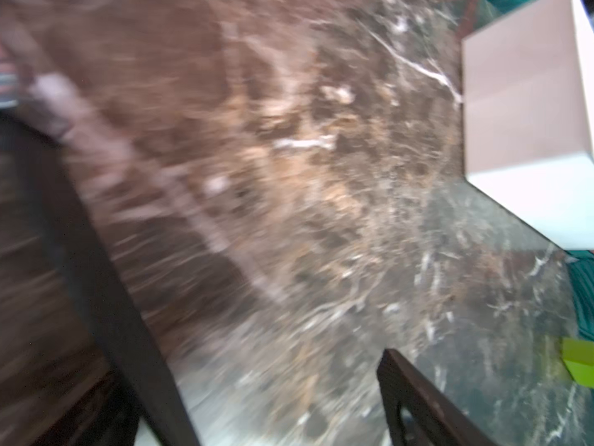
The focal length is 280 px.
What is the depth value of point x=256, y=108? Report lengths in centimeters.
About 14.0 centimeters from the camera.
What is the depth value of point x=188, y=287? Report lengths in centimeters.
About 10.9 centimeters from the camera.
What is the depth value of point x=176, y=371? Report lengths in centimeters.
About 10.3 centimeters from the camera.
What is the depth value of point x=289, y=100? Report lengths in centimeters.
About 15.5 centimeters from the camera.
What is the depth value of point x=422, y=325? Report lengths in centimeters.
About 21.5 centimeters from the camera.
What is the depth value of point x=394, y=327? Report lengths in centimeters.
About 19.4 centimeters from the camera.
